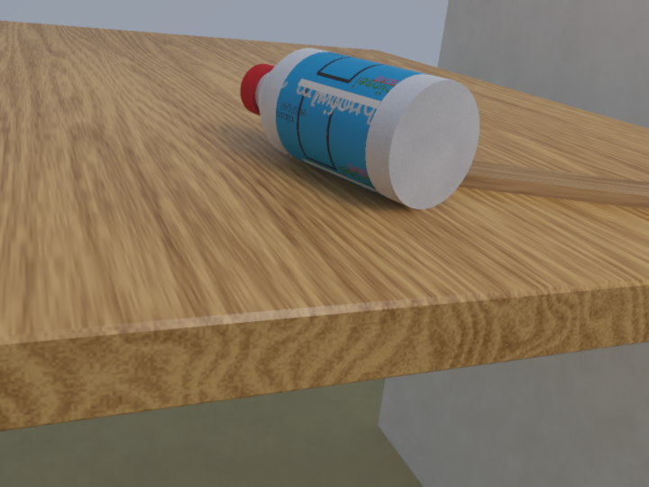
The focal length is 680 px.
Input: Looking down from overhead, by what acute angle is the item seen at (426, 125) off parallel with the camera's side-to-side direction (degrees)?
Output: 51
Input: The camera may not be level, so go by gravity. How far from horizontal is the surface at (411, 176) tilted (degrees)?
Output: 90
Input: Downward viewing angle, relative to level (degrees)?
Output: 21
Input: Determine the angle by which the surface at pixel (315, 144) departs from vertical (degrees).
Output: 20
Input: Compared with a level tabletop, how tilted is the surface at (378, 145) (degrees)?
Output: 89
